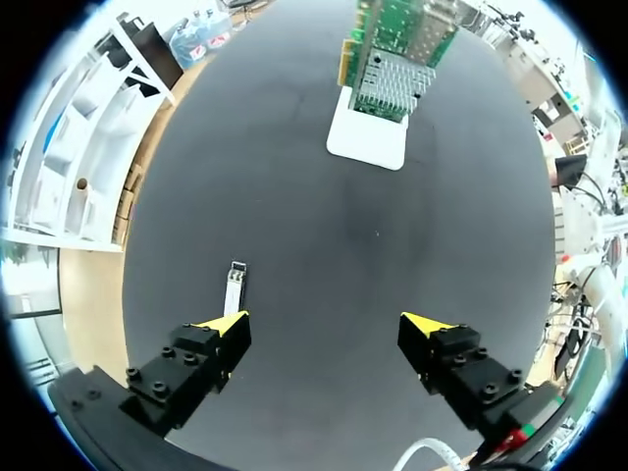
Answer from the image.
depth of the optical module at (234,282)
Reply in plain English. -> Depth: 17.4 centimetres.
depth of the spot at pixel (177,232)
Reply in plain English. -> Depth: 18.1 centimetres.
depth of the spot at pixel (309,188)
Reply in plain English. -> Depth: 19.1 centimetres.
depth of the spot at pixel (449,332)
Reply in plain English. -> Depth: 7.2 centimetres.
depth of the spot at pixel (483,256)
Reply in plain English. -> Depth: 19.0 centimetres.
depth of the spot at pixel (261,355)
Reply in plain English. -> Depth: 17.4 centimetres.
What depth does the camera see the spot at pixel (149,235) at? Reply in plain English. -> Maybe 17.9 centimetres.
